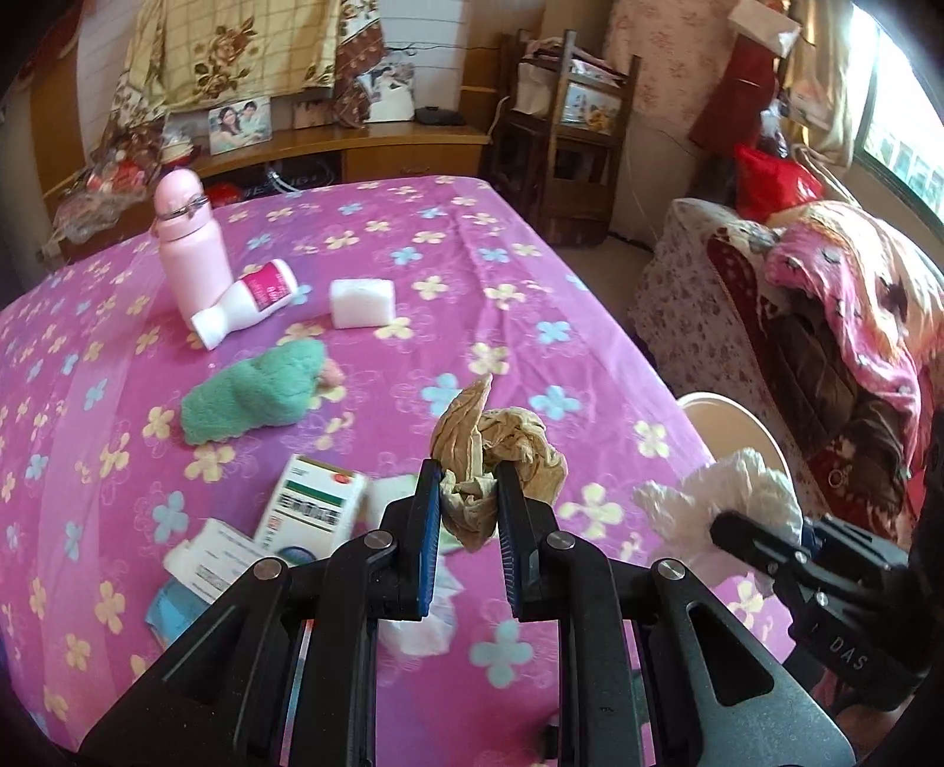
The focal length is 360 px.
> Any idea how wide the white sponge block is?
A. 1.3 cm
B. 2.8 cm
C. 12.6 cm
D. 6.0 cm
D
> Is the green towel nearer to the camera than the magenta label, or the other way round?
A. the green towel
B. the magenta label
A
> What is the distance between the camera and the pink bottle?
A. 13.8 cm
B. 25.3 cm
B
